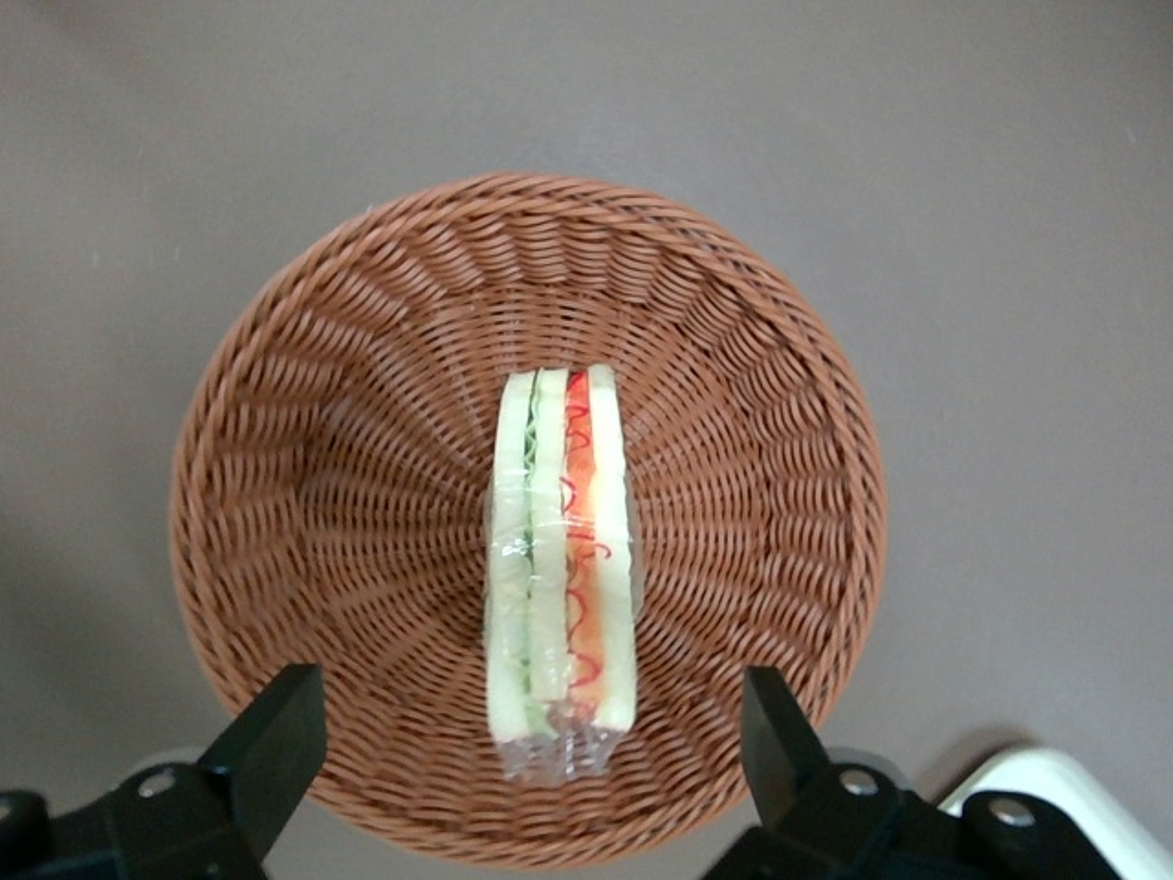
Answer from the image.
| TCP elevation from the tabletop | 18 cm. |
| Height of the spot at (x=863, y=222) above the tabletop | 0 cm. |
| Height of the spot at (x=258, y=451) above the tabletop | 3 cm. |
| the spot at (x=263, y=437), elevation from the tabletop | 3 cm. |
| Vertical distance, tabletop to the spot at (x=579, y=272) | 2 cm. |
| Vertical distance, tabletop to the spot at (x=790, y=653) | 4 cm. |
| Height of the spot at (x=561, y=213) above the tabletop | 6 cm. |
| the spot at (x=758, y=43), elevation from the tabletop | 0 cm. |
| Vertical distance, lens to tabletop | 34 cm. |
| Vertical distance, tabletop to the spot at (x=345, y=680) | 2 cm. |
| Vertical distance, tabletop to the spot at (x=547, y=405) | 5 cm. |
